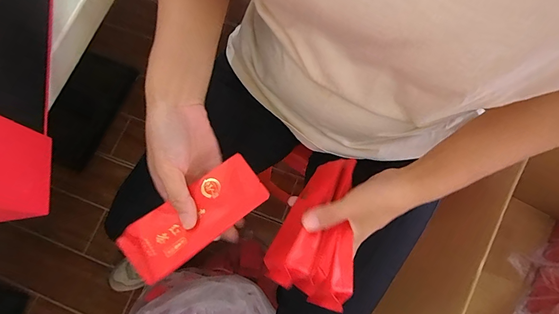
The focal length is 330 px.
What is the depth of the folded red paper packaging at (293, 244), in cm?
34.0
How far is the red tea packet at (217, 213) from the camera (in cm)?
31.0
